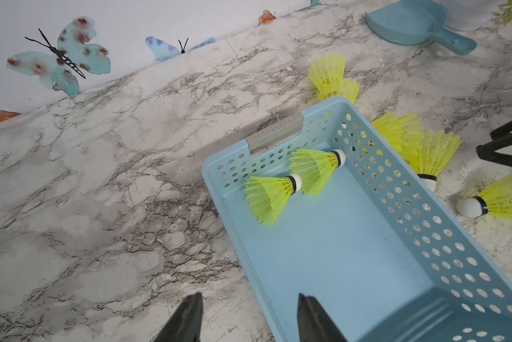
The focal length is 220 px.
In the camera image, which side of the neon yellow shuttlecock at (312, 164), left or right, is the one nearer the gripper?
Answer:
left
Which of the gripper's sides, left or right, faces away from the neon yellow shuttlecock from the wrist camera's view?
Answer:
left
